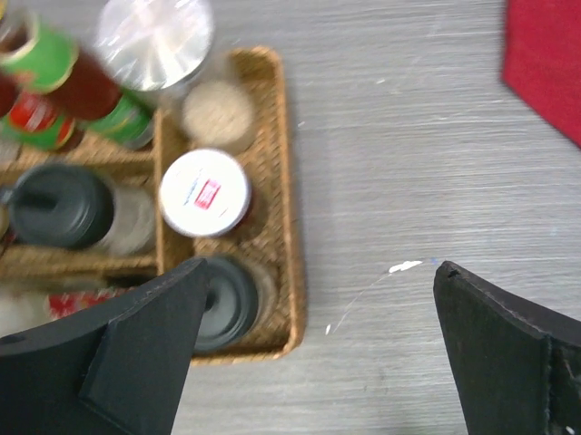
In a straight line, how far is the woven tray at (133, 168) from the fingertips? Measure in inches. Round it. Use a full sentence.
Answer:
The woven tray at (133, 168) sits 10 inches from the gripper's fingertips.
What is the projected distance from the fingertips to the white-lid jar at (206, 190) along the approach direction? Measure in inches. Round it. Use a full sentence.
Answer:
The white-lid jar at (206, 190) lies ahead of the gripper tips, along the gripper axis, by 4 inches.
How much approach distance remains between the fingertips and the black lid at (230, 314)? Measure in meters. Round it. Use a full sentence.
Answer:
The black lid at (230, 314) lies ahead of the gripper tips, along the gripper axis, by 0.03 meters.
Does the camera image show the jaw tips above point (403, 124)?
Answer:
No.
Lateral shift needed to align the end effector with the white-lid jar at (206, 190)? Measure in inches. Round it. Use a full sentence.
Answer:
Centering the tool tip on the white-lid jar at (206, 190) calls for a sideways translation of 3 inches to the left.
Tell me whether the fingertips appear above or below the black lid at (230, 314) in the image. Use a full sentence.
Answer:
In the image, the fingertips are above the black lid at (230, 314).
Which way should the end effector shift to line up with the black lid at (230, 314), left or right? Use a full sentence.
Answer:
To line up with the black lid at (230, 314), the gripper must shift left.
